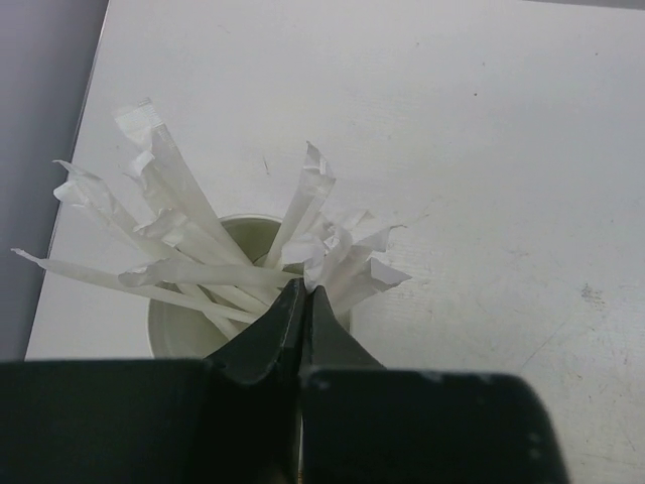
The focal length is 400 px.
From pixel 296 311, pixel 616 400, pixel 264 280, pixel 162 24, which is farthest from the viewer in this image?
pixel 162 24

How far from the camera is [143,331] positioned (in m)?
0.36

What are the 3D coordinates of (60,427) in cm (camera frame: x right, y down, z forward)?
(-2.0, 1.4, 3.0)

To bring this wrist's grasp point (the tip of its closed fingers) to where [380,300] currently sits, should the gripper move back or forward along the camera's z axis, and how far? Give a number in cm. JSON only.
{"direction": "forward", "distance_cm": 18.9}

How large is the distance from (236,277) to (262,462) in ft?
0.38

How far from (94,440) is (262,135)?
0.36 metres

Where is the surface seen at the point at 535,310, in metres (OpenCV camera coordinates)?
(0.178, 0.052, 0.325)

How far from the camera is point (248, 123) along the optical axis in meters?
0.37

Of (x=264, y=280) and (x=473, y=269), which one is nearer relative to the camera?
(x=264, y=280)

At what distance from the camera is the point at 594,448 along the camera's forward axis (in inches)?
12.10

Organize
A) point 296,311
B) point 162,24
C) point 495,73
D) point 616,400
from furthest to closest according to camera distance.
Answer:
point 162,24 > point 495,73 > point 616,400 > point 296,311

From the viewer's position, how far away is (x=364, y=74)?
0.37 m

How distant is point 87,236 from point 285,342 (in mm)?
360

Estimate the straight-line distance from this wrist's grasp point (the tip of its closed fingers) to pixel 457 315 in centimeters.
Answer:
22.1

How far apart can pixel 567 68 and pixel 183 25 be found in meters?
0.37

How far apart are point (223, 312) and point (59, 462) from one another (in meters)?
0.17

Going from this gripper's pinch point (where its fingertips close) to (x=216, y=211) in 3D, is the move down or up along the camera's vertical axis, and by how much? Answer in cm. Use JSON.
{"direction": "up", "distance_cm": 4.9}

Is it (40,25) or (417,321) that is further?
(40,25)

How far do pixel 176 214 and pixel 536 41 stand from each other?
0.36 m

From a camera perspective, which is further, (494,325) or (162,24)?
(162,24)

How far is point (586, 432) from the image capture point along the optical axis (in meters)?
0.31

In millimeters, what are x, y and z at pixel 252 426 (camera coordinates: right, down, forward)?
(-9, 23, 51)

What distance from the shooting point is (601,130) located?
1.112ft

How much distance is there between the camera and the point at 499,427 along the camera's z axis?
30 millimetres

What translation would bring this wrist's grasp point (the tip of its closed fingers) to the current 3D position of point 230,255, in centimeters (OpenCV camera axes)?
(-3.6, -1.3, 3.3)

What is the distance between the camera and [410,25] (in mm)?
369

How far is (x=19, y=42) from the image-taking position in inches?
14.00
